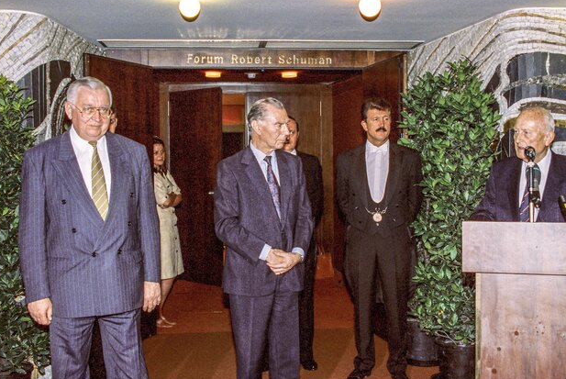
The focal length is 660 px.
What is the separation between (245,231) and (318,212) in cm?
158

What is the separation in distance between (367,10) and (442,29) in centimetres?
147

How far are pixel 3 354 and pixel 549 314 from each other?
10.5 ft

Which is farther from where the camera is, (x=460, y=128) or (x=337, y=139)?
(x=337, y=139)

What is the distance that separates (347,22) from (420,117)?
42.4 inches

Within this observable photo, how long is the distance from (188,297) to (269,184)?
484 cm

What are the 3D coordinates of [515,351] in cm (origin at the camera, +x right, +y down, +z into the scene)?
(95, 66, 270)

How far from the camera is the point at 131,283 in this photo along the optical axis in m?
3.17

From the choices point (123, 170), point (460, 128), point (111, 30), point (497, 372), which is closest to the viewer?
point (497, 372)

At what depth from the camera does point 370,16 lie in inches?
185

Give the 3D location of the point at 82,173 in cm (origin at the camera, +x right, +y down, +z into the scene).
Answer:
(-95, -7, 312)

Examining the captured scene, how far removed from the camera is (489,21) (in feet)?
17.1

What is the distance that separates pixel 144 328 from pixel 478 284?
393 cm

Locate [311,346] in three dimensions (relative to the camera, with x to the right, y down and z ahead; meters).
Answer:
(0.22, 1.21, 5.09)

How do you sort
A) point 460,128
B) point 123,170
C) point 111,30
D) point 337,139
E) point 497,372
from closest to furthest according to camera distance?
1. point 497,372
2. point 123,170
3. point 460,128
4. point 111,30
5. point 337,139

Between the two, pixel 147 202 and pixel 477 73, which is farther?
pixel 477 73

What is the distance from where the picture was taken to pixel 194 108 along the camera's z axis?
365 inches

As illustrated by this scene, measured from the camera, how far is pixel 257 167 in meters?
3.64

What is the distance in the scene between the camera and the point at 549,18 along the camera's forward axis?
15.9 feet

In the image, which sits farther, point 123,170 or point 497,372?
point 123,170

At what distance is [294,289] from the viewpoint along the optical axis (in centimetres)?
369

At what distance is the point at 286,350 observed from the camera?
371 centimetres

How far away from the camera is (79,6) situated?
15.7 feet
